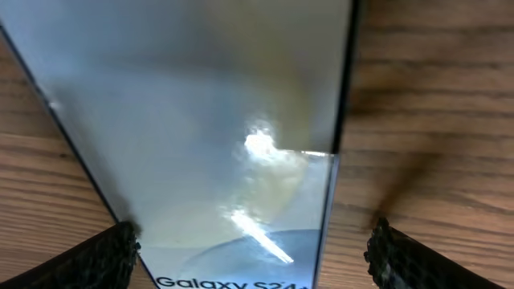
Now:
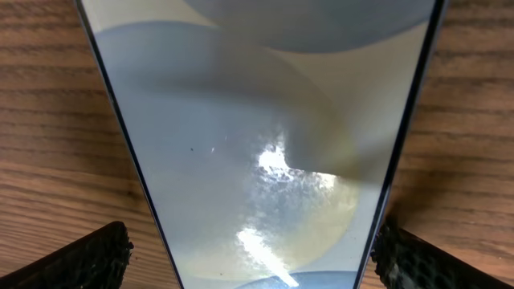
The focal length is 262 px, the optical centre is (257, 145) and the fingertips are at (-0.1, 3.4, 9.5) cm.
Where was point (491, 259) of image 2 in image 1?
[460, 210]
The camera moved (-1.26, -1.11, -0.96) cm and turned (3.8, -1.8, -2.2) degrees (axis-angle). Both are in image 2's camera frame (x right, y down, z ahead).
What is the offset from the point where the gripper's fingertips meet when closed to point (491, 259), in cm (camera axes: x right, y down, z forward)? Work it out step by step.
In image 1: (460, 210)
Lens distortion: small
With the camera's turn undone = (460, 210) rotated by (-3.8, 1.8, 2.2) degrees = (475, 239)
Shift in y = 239 - 259 = -20 px
Pixels from centre = 239 - 145 = 94 px
Depth = (focal length × move down - pixels from centre × move ahead) / shift = (262 × (-1.11) - 94 × (-0.96)) / (-20) = (-290.82 - (-90.24)) / (-20) = -200.58 / (-20) = 10.0 cm
Right of the camera = (x - centre x) × depth / focal length = (491 - 257) × 10.0 / 262 = 8.9 cm
Down from the camera = (y - centre y) × depth / focal length = (259 - 145) × 10.0 / 262 = 4.4 cm
From the fingertips = (right, down, depth) - fingertips = (8.9, 4.4, 10.0) - (-0.1, 3.4, 9.5) = (9.0, 1.0, 0.5) cm
Is that point where the fingertips would close? no
